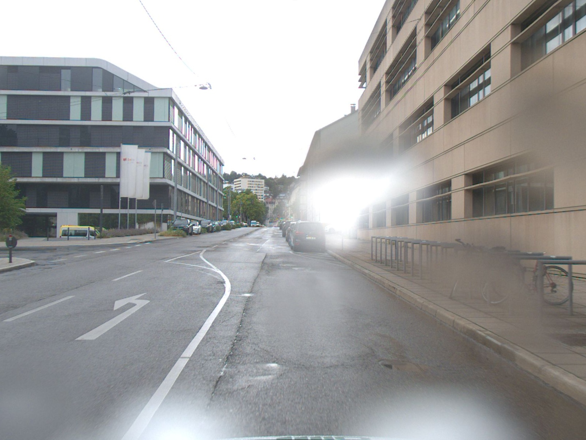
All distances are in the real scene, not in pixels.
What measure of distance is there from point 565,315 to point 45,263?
59.4ft

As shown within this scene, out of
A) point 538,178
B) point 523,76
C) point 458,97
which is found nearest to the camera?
point 523,76

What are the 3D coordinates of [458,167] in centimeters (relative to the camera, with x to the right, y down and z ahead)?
(701, -214, 2504)

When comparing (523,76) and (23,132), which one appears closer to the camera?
(523,76)

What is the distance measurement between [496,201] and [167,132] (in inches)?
2383

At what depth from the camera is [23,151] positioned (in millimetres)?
74480

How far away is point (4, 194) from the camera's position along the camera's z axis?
46.6 metres

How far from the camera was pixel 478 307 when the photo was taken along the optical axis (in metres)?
10.1

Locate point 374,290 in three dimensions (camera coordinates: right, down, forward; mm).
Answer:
(1885, 1555, 13756)

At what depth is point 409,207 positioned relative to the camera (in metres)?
34.0

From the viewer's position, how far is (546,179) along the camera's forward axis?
1799 cm

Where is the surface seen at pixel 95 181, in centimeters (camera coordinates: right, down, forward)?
(-2466, -458, 7388)

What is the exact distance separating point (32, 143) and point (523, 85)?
71.2 m

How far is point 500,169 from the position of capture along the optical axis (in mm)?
22356

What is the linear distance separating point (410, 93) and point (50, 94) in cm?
5722

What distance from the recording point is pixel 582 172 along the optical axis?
48.7ft

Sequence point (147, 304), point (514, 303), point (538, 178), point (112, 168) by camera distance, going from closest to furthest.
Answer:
point (514, 303) < point (147, 304) < point (538, 178) < point (112, 168)

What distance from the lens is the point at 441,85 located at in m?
27.7

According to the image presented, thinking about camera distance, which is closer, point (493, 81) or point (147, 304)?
point (147, 304)

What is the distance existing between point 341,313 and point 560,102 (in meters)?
9.79

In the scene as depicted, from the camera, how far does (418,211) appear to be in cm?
3244

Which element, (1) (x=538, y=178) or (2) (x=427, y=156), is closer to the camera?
(1) (x=538, y=178)

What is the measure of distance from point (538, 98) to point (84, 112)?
69241mm
